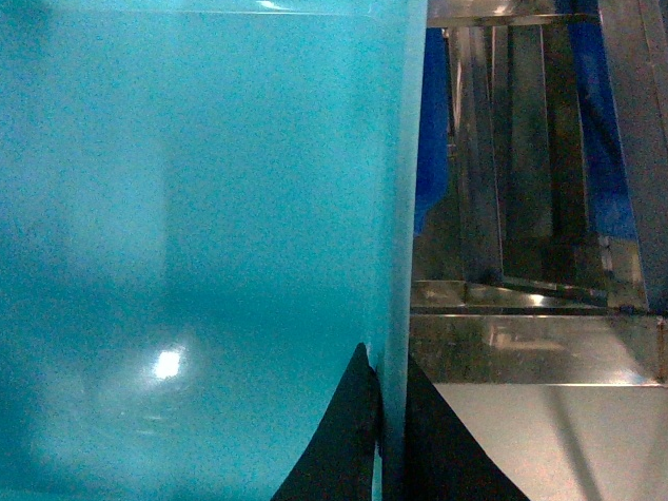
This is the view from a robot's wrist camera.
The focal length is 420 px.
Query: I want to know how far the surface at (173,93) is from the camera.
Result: approximately 7.3 inches
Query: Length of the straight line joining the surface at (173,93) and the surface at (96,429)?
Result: approximately 5.9 inches
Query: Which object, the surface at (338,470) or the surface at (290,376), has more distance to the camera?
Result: the surface at (290,376)
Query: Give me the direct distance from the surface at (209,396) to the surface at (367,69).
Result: approximately 5.8 inches
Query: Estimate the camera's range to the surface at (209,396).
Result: approximately 6.9 inches
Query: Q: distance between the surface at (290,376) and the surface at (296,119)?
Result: approximately 4.2 inches
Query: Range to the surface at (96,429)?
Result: approximately 7.2 inches
